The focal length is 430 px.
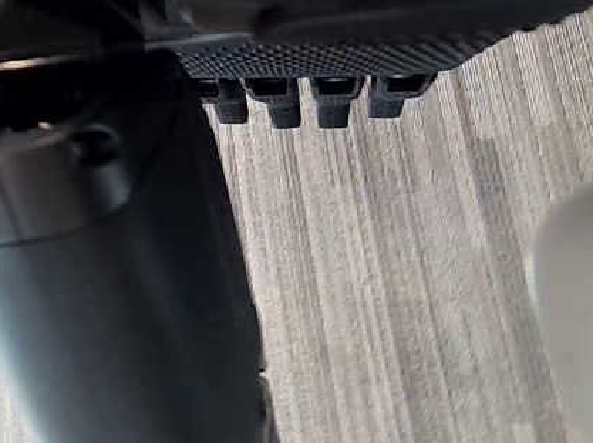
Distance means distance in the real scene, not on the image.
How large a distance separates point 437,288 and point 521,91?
0.286 m

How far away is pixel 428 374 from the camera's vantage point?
0.586m

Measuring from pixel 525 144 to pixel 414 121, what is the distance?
14.4cm

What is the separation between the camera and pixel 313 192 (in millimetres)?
643

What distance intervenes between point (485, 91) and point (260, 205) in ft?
1.178

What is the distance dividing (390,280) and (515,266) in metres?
0.158

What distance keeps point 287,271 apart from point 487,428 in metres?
0.322

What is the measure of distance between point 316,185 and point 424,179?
15.5 centimetres

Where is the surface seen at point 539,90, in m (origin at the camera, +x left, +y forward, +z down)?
(-0.318, 0.557, -0.173)

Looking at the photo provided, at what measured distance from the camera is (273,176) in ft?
2.176

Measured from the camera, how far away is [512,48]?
1.862ft

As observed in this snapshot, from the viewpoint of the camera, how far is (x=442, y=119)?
59.2cm

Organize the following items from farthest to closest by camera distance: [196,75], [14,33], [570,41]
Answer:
[570,41] → [196,75] → [14,33]

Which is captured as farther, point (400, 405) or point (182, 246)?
point (400, 405)

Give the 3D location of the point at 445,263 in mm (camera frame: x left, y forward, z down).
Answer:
(-200, 585, 55)

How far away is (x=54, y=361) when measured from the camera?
0.058 m

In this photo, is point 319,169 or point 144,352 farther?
point 319,169

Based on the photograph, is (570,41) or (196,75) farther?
(570,41)

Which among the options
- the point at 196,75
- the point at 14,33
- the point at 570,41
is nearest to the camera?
the point at 14,33

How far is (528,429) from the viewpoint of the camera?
1.800 ft

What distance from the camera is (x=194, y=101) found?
6.5 cm

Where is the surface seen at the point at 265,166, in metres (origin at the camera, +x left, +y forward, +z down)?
(0.050, 0.668, -0.086)

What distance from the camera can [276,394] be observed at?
647mm
